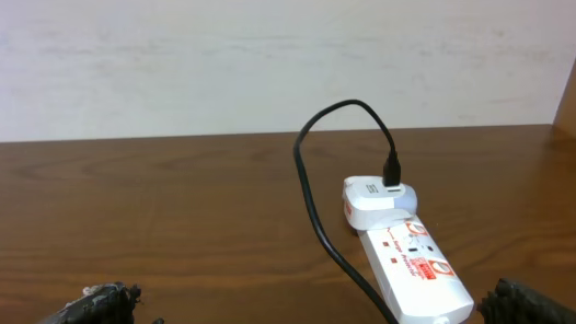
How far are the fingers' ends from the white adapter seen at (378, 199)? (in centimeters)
Distance is 26.1 centimeters.
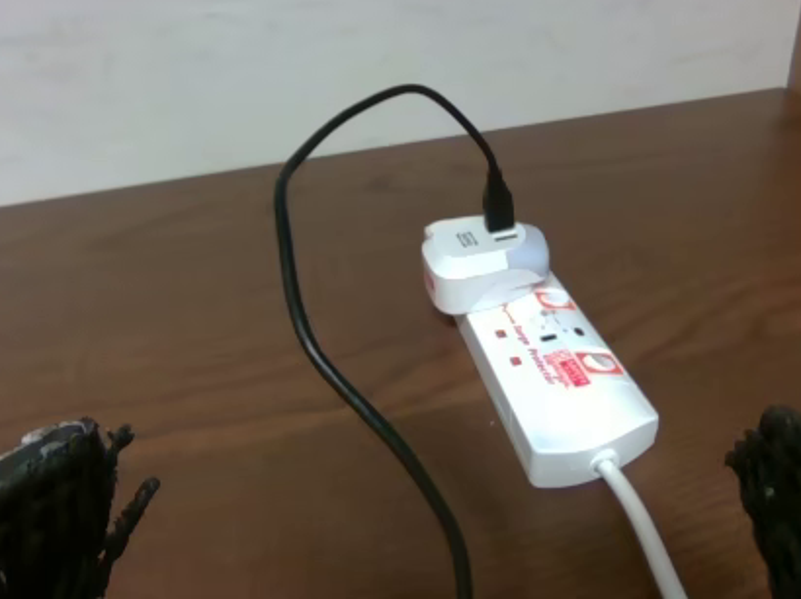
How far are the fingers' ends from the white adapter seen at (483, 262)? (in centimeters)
Distance is 25.6 centimeters.
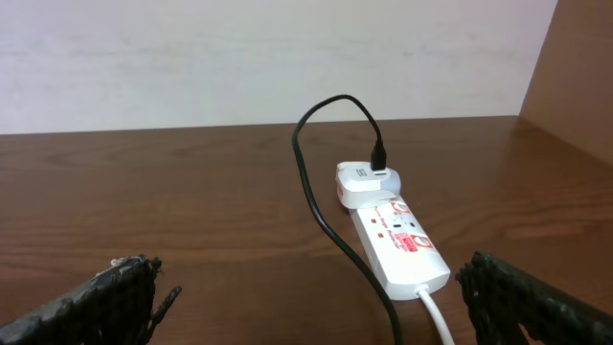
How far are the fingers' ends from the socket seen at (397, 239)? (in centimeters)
Distance is 23.9 centimeters.
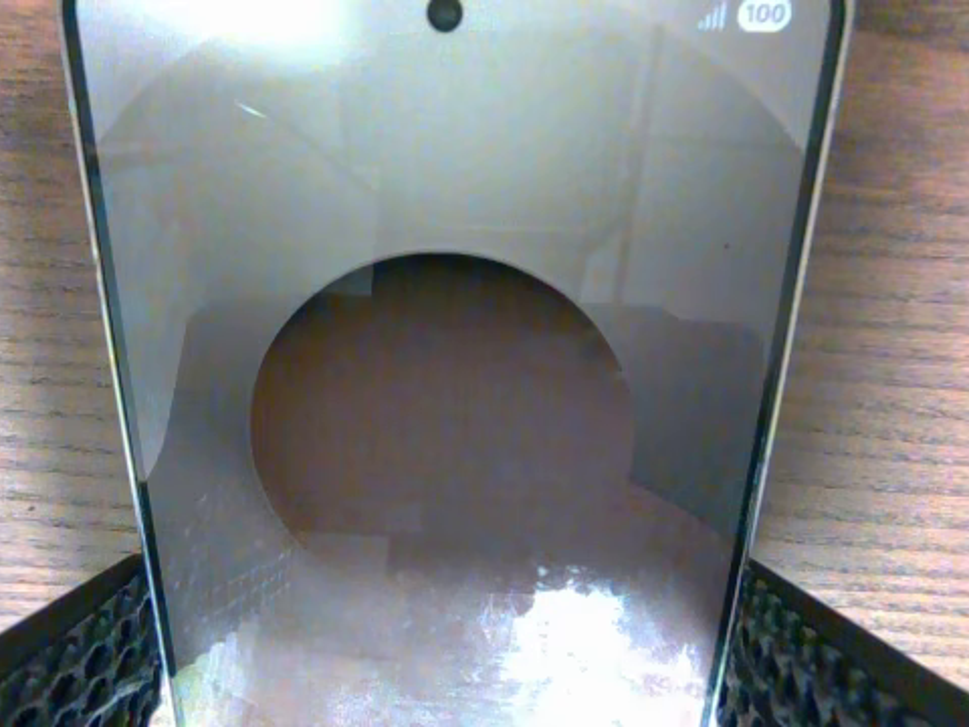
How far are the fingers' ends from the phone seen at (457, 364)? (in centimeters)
Distance is 3.6 centimeters.
